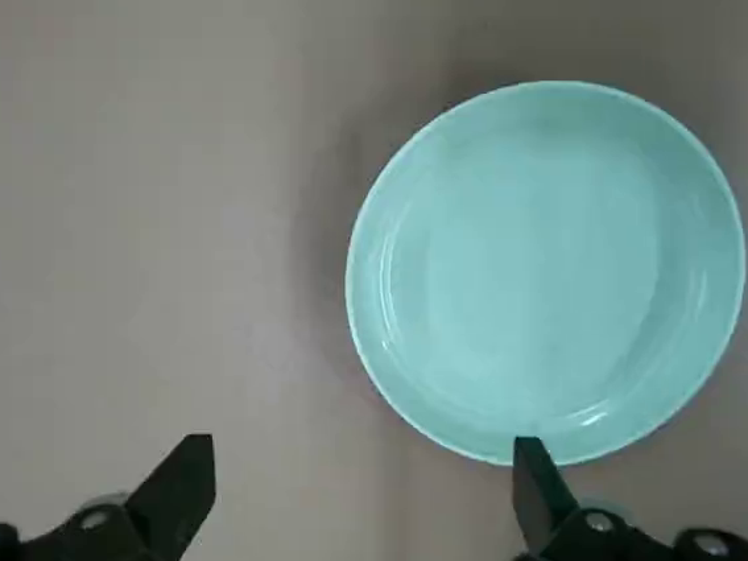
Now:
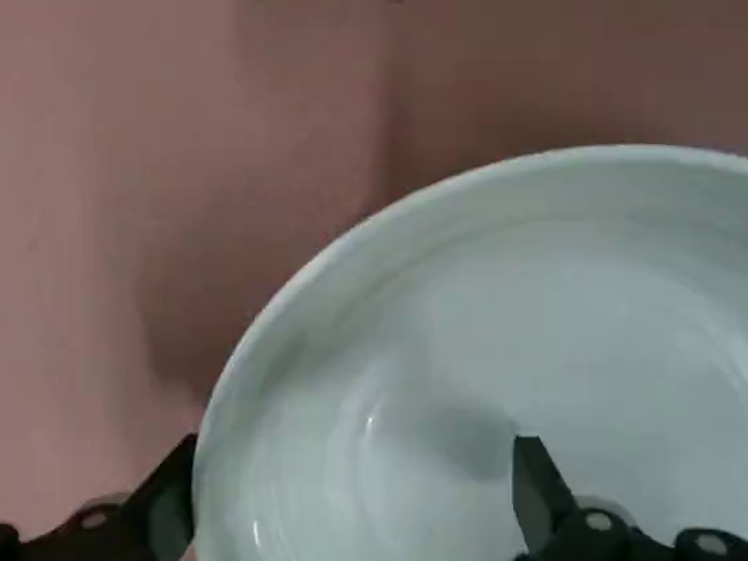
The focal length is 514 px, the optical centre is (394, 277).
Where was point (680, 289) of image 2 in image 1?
[632, 162]
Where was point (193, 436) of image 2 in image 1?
on the gripper
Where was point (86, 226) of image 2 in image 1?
[327, 151]
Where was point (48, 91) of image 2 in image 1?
[314, 84]
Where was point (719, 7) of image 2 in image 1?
[631, 21]
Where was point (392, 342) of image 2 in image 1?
[485, 203]
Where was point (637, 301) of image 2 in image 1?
[611, 170]
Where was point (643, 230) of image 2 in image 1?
[609, 129]
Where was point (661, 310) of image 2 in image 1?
[624, 174]
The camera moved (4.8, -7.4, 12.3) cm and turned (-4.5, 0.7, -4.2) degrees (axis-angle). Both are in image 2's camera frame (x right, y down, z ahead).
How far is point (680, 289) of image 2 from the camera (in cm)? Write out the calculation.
In image 1: (632, 162)
Lens distortion: small
With the camera's turn undone = (632, 162) rotated by (4.5, -0.7, 4.2) degrees = (638, 138)
Disparity in y = 138 - 289 = -151 px
Pixels from centre = 138 - 277 = -139 px
Depth = (focal length × move down - pixels from centre × move ahead) / disparity = (514 × (-7.4) - (-139) × 12.3) / (-151) = (-3803.6 - (-1709.7)) / (-151) = -2093.9 / (-151) = 13.9 cm
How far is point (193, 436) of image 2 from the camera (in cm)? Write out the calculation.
In image 1: it moves with the camera, so can't triangulate
Depth ≈ 13.5 cm
